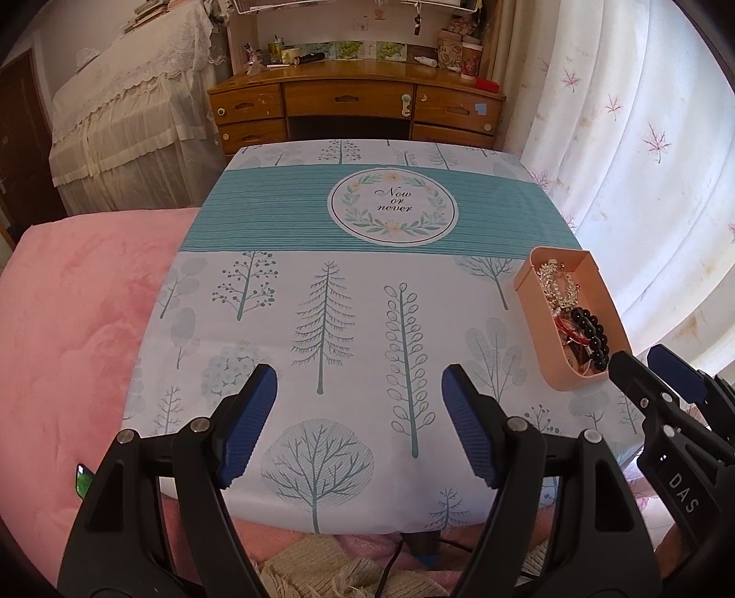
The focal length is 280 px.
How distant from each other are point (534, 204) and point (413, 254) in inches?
11.81

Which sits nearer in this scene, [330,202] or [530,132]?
[330,202]

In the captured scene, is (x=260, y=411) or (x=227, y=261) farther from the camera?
(x=227, y=261)

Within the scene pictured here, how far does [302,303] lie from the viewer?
318 millimetres

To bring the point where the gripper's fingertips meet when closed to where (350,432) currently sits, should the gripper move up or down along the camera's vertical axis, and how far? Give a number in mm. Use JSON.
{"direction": "down", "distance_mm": 96}

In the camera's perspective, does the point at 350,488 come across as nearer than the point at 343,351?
Yes

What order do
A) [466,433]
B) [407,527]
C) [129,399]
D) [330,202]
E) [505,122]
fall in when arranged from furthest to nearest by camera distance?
[505,122]
[330,202]
[129,399]
[407,527]
[466,433]

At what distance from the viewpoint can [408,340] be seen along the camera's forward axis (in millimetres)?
292

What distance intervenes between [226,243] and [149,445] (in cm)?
36.3

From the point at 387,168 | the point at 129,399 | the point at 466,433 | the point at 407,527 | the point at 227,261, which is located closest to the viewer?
the point at 466,433

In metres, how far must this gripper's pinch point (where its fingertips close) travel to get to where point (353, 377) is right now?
0.147

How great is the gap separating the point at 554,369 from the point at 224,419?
304mm

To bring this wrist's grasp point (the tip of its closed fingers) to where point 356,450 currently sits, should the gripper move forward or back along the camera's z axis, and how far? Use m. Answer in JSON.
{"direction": "forward", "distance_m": 0.095}

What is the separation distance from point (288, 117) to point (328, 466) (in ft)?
3.827

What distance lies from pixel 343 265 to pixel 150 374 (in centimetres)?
28.0

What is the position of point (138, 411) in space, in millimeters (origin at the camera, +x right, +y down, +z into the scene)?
(-256, 140, 227)

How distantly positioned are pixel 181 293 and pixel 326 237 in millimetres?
216

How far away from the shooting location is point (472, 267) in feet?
1.155

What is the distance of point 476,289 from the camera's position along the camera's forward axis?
331mm

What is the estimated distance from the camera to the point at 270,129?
1.002 m

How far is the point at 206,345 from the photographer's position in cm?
28.3

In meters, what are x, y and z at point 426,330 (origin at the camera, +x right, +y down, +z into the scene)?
(0.071, 0.044, 0.298)

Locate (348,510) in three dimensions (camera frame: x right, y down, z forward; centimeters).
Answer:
(-1.0, 19.1, 18.9)

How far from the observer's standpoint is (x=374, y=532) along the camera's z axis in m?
0.177

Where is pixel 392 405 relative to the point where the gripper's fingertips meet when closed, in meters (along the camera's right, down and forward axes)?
(0.031, 0.075, 0.120)

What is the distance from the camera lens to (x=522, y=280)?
313 mm

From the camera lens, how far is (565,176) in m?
0.531
